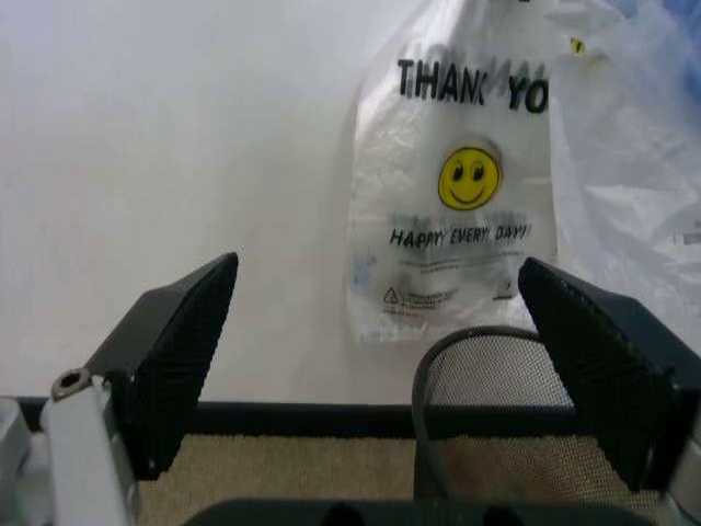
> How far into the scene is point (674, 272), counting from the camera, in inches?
I'd say 22.2 inches.
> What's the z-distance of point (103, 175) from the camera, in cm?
Close to 45.9 centimetres.
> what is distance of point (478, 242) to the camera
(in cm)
48.4 centimetres.
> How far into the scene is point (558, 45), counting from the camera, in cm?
Maybe 42.2 centimetres.
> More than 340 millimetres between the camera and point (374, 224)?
yes
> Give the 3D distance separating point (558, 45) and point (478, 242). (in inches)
7.9 inches
